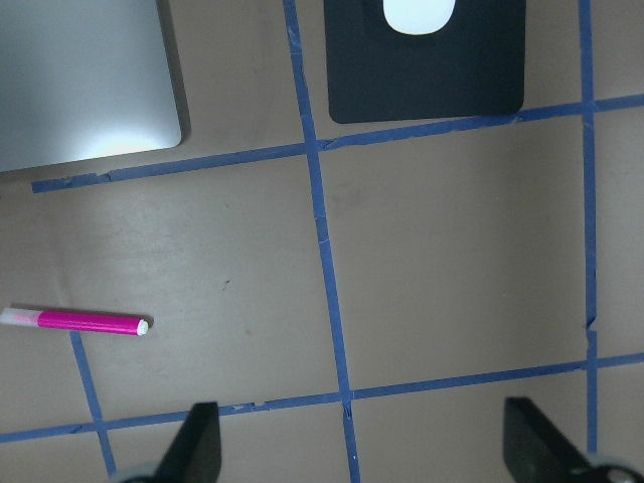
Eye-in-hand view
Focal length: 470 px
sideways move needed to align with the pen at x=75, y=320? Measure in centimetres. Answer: left: 24.2 cm
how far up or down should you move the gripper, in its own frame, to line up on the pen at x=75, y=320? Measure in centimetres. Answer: down: 4.1 cm
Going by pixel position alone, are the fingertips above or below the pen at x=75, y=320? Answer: below
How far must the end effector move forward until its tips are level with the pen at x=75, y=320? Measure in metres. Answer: 0.262 m
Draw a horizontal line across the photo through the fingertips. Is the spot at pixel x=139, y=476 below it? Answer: yes
